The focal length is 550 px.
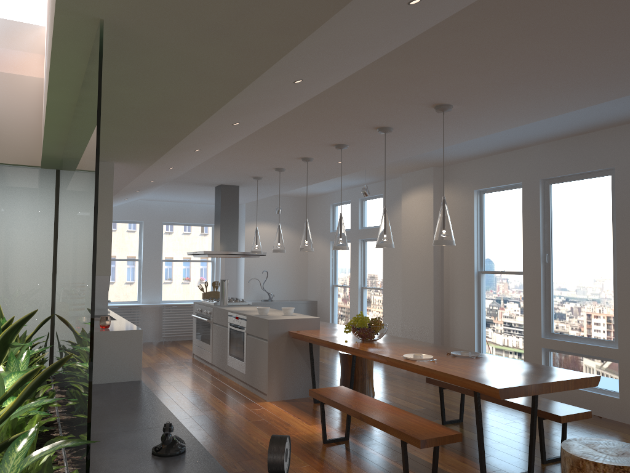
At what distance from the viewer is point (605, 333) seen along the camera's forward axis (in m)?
5.19

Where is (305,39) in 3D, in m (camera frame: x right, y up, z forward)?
(-0.04, 0.77, 2.13)

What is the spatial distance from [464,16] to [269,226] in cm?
803

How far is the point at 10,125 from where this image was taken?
16.1ft

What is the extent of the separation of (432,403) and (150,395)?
9.36 feet

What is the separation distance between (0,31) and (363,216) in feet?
18.6

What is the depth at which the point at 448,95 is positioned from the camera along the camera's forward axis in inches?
143

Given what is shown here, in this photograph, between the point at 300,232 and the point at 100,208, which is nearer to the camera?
the point at 100,208

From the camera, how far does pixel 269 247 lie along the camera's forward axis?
1031 cm

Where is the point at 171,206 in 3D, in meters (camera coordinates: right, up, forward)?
(-2.64, 0.56, 10.03)

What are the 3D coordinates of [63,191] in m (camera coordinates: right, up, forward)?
(-1.89, 0.34, 4.10)

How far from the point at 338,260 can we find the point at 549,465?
623 centimetres

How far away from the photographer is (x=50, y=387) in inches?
132

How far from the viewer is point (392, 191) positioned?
8217 millimetres

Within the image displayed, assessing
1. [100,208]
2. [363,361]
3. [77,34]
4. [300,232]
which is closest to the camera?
[77,34]

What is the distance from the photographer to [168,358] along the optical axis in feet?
26.6

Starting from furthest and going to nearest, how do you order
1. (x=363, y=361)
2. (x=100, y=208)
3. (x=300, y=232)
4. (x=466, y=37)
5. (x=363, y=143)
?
(x=300, y=232)
(x=363, y=361)
(x=363, y=143)
(x=100, y=208)
(x=466, y=37)

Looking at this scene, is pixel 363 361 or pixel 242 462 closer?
pixel 242 462

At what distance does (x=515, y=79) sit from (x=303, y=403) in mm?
3676

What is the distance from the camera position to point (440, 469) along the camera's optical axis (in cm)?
374

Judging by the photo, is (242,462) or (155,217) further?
(155,217)

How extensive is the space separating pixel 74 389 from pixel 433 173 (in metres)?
5.63

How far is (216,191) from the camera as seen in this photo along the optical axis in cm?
789
